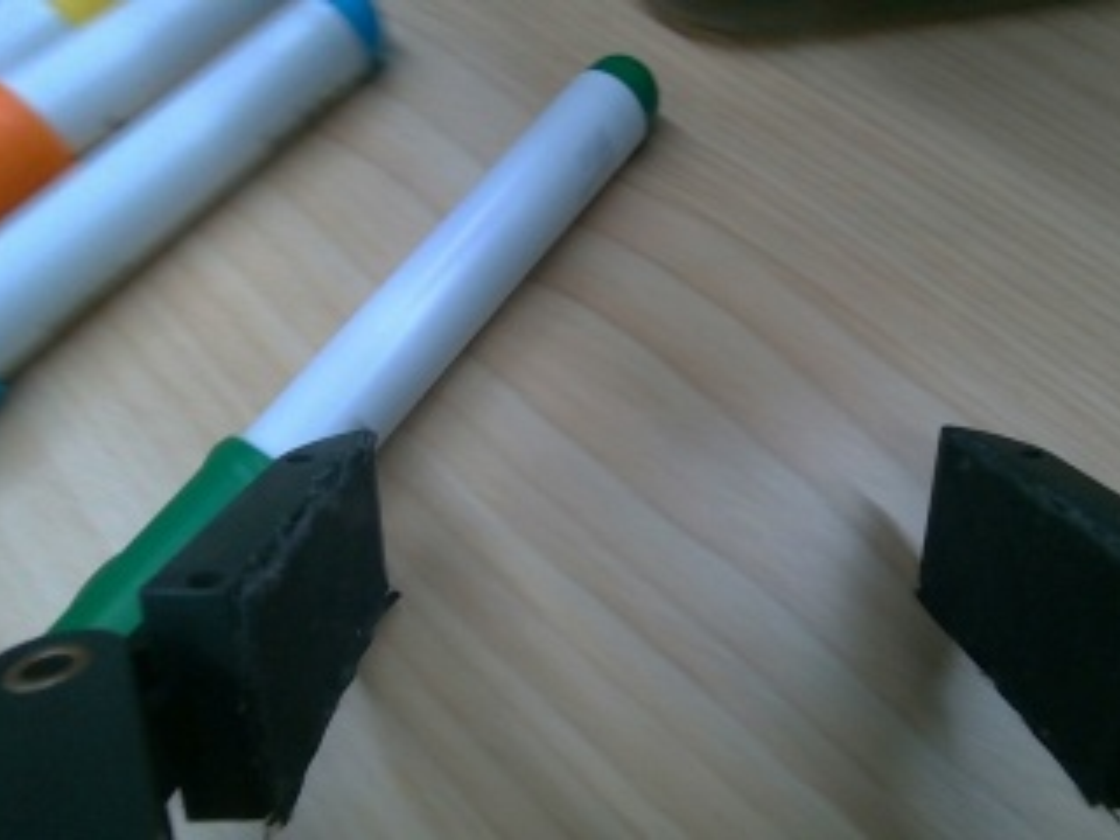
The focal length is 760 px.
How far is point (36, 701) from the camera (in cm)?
5.3
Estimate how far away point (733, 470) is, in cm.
11.1
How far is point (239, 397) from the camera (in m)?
0.116
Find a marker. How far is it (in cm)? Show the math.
Location: (362, 383)
Endpoints: (337, 334), (412, 407)
Apparent size = √((412 - 337)² + (407 - 334)²) = 105 px
Physical size ≈ 1.5 cm
Distance from the camera = focal length · physical size / apparent size = 760 · 1.5 / 105 = 10.9 cm
